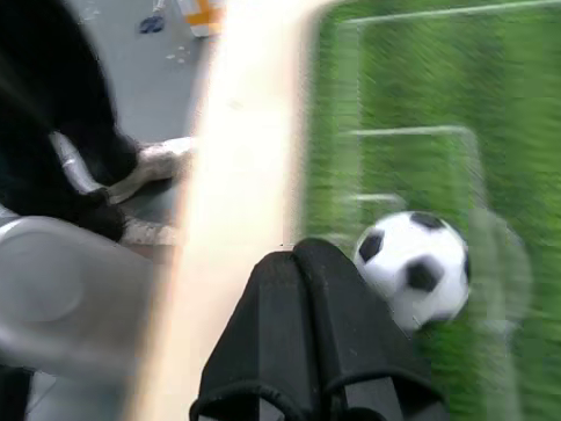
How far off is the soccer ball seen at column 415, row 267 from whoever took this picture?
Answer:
8.5cm
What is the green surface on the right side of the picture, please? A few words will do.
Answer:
A miniature soccer field mat
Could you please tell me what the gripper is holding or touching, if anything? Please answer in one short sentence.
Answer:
The gripper doesn't appear to be holding anything, though its tips are close to a black and white ball.
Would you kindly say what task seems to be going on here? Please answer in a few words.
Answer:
Possibly moving or picking up a ball
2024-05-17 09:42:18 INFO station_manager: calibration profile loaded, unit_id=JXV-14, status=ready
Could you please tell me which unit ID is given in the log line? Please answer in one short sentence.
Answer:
The unit ID in the log line is JXV-14.
